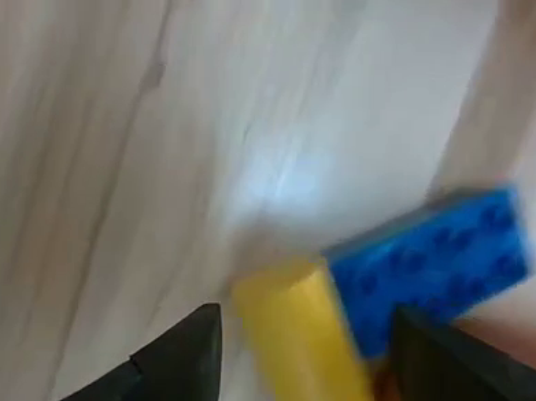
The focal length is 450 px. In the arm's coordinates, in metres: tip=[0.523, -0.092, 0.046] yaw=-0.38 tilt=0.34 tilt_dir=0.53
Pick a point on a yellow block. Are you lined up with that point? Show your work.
Yellow block: at (305, 370)
Spot straight below the gripper: (287, 312)
Offset right in the image ≈ 0.006 m
Offset up in the image ≈ -0.017 m
Image right, in the arm's axes = (cos(yaw), sin(yaw)) = (cos(-0.38), sin(-0.38)) = (0.929, -0.371)
Image up, in the arm's axes = (-sin(yaw), cos(yaw)) = (0.371, 0.929)
Move = offset right * image right + offset up * image up = 0.006 * (0.929, -0.371) + (-0.017) * (0.371, 0.929) = (-0.001, -0.018) m
Target = tip + move = (0.523, -0.092) + (-0.001, -0.018) = (0.522, -0.110) m
Length of the move = sqrt((-0.001)^2 + (-0.018)^2) = 0.018 m
Lined up (within 0.02 m)? 0.018 < 0.02, so yes
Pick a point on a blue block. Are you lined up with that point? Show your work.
Blue block: at (439, 267)
Spot straight below the gripper: (287, 312)
Offset right in the image ≈ 0.048 m
Offset up in the image ≈ 0.011 m
Image right, in the arm's axes = (cos(yaw), sin(yaw)) = (cos(-0.38), sin(-0.38)) = (0.929, -0.371)
Image up, in the arm's axes = (-sin(yaw), cos(yaw)) = (0.371, 0.929)
Move = offset right * image right + offset up * image up = 0.048 * (0.929, -0.371) + 0.011 * (0.371, 0.929) = (0.049, -0.008) m
Target = tip + move = (0.523, -0.092) + (0.049, -0.008) = (0.572, -0.100) m
Length of the move = sqrt(0.049^2 + (-0.008)^2) = 0.050 m
Lined up (within 0.02 m)? 0.050 >= 0.02, so no
